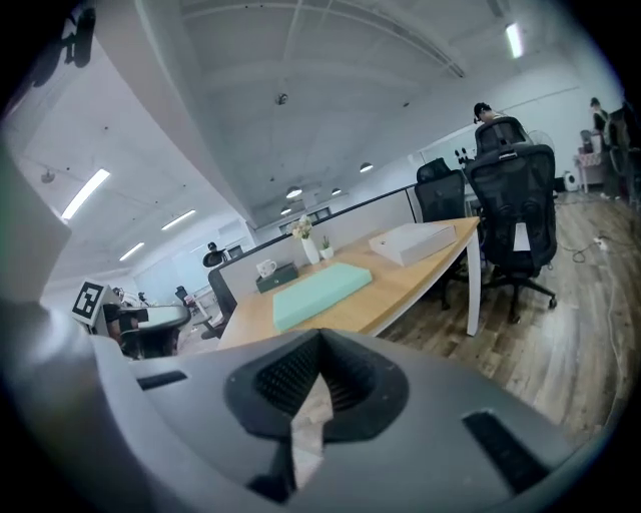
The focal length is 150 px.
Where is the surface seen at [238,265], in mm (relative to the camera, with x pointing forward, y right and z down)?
(913, -535, 73)

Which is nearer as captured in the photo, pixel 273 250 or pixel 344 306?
pixel 344 306

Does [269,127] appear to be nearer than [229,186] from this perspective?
No

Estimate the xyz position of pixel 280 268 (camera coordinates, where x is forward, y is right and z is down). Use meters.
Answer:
(0.946, -0.256, 0.091)

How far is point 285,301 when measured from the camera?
49.2cm

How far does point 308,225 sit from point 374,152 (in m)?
5.710

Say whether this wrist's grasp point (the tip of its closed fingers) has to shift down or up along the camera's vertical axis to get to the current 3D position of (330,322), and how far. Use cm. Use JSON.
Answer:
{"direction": "down", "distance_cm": 11.6}

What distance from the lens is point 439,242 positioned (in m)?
0.425

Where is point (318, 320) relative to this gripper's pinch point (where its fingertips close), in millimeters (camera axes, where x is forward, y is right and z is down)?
(275, 2, 123)

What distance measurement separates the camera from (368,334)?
0.295 metres

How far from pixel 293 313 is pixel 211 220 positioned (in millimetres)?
5469

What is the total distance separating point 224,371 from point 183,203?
5689mm

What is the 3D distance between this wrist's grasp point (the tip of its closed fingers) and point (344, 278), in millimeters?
385

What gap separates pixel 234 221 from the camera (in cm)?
484.1

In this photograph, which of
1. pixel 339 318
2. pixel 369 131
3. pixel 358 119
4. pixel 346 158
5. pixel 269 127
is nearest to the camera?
pixel 339 318

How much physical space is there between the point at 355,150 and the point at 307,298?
6281 mm

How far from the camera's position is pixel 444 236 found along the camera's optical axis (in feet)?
1.385

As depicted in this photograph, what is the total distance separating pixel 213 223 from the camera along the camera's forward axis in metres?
4.401

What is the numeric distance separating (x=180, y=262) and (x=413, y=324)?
21.282ft

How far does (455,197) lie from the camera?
98.0 centimetres

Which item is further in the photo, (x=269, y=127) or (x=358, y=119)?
(x=358, y=119)

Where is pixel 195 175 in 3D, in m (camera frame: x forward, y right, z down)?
(2.973, -3.228, -2.018)

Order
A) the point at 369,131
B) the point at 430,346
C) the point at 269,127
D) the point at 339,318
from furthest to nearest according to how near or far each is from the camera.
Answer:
the point at 369,131 → the point at 269,127 → the point at 430,346 → the point at 339,318

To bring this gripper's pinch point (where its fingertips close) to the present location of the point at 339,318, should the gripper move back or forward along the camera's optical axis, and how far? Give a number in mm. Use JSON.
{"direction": "forward", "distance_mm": 249}

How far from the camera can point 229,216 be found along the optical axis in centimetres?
458.9

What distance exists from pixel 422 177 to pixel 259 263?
63.78 inches

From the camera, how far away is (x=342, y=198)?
24.739 ft
